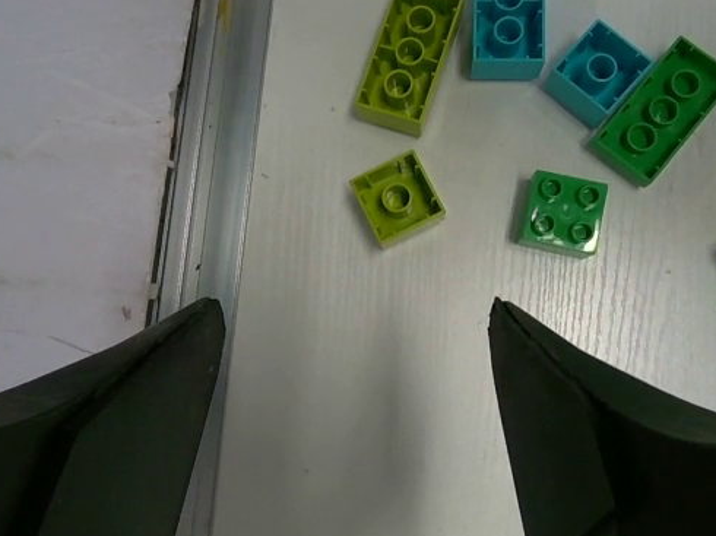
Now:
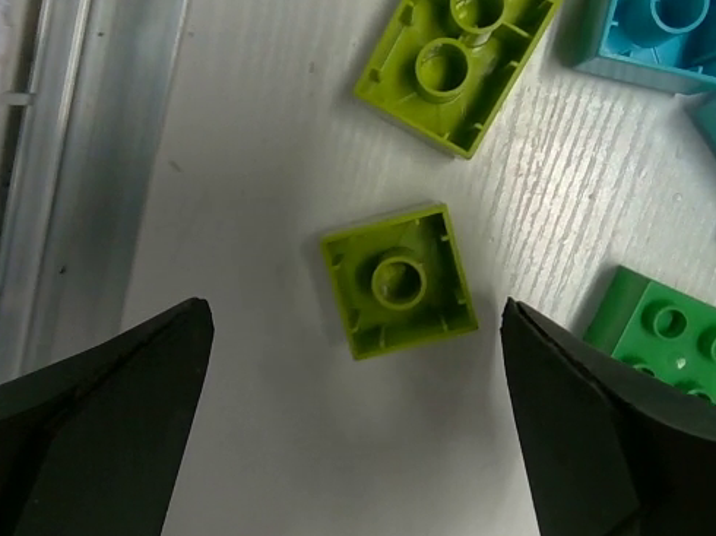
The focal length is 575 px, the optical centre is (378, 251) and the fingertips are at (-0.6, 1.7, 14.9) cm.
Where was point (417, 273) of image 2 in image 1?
[406, 189]
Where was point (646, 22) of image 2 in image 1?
[495, 42]
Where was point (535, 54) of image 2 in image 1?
[448, 75]
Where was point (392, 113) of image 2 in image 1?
[377, 110]
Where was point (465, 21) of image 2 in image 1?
[405, 61]
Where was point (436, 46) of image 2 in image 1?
[392, 74]
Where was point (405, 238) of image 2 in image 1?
[396, 172]
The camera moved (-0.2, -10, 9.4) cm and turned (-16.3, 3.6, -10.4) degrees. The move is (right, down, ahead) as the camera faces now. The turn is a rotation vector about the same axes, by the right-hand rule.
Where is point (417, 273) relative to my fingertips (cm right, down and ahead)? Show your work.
Match in image 1: (406, 189)
Lens distortion: small
Corrected for the turn = (406, 189) rotated by (16.3, -3.6, 10.4) degrees = (398, 18)
Shift in y = 18 - 273 = -255 px
Pixels from centre = 18 - 251 = -233 px
Depth = (focal length · move down - pixels from centre · move ahead) / shift = (575 · (-10) - (-233) · 9.4) / (-255) = (-5750 - (-2190.2)) / (-255) = -3559.8 / (-255) = 14.0 cm
Right of the camera = (x - centre x) · depth / focal length = (417 - 378) · 14.0 / 575 = 0.9 cm
Down from the camera = (y - centre y) · depth / focal length = (273 - 251) · 14.0 / 575 = 0.5 cm
From the fingertips = (right, down, depth) - fingertips = (0.9, 0.5, 14.0) - (-0.6, 1.7, 14.9) = (1.5, -1.2, -0.9) cm
Between the fingers? maybe
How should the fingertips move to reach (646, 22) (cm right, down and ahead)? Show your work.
Match in image 1: (495, 42)
Lens distortion: small
Corrected for the turn = (495, 42) rotated by (16.3, -3.6, 10.4) degrees = (530, -138)
Shift in y = -138 - 22 = -160 px
Pixels from centre = -138 - 251 = -389 px
Depth = (focal length · move down - pixels from centre · move ahead) / shift = (575 · (-10) - (-389) · 9.4) / (-160) = (-5750 - (-3656.6)) / (-160) = -2093.4 / (-160) = 13.1 cm
Right of the camera = (x - centre x) · depth / focal length = (646 - 378) · 13.1 / 575 = 6.1 cm
Down from the camera = (y - centre y) · depth / focal length = (22 - 251) · 13.1 / 575 = -5.2 cm
From the fingertips = (right, down, depth) - fingertips = (6.1, -5.2, 13.1) - (-0.6, 1.7, 14.9) = (6.7, -6.9, -1.8) cm
Between the fingers? no
